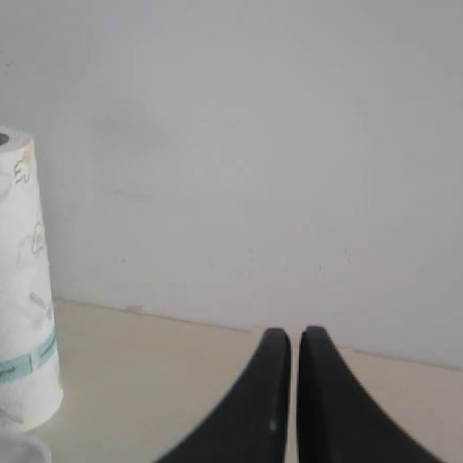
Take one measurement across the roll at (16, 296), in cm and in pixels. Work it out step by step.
True size ~ 25.6 cm
Edges: (16, 131), (16, 430)
Size in the image = 430 - 131 = 299 px
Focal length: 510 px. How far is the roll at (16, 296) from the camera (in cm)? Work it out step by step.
Distance from the camera = focal length * true size / size in the image = 510 * 25.6 / 299 = 43.7 cm
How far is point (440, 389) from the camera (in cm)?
58.3
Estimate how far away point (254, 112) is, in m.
0.52
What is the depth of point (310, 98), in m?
0.51
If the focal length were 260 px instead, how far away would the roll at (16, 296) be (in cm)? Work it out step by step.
Distance from the camera = focal length * true size / size in the image = 260 * 25.6 / 299 = 22.3 cm
